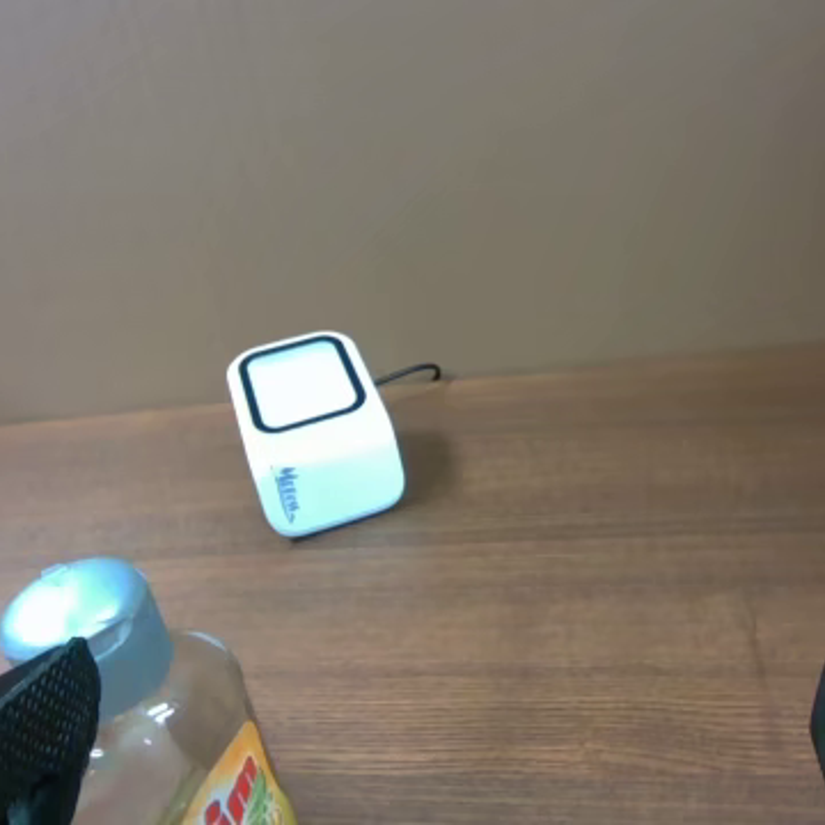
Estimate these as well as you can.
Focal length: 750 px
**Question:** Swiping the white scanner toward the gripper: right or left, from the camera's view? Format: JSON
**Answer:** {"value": "right"}

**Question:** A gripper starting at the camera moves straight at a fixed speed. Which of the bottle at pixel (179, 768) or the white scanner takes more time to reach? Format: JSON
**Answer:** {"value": "the white scanner"}

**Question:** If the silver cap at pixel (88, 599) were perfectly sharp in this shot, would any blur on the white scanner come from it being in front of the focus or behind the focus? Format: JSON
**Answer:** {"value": "behind the focus"}

